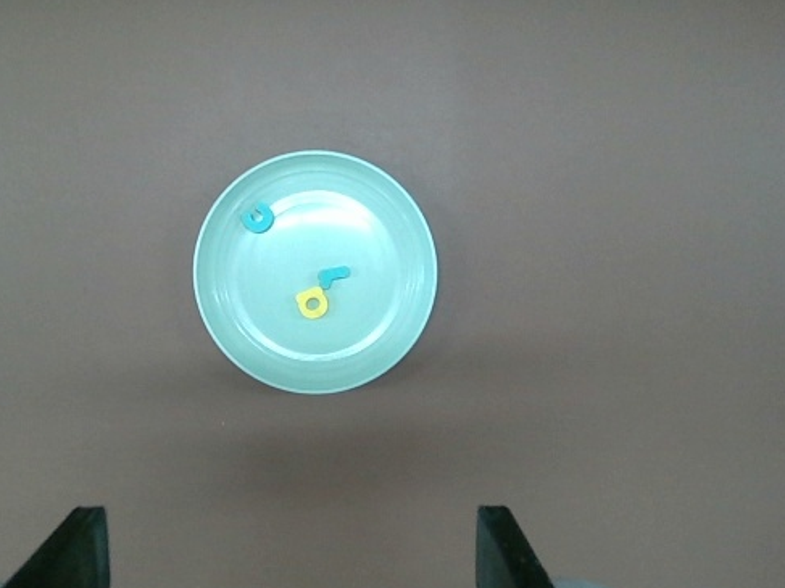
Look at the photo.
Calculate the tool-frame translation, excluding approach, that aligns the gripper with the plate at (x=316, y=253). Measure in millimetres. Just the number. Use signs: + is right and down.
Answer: (-5, -56)
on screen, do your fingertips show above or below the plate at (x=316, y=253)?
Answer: below
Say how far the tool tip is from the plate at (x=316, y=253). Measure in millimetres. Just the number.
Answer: 372
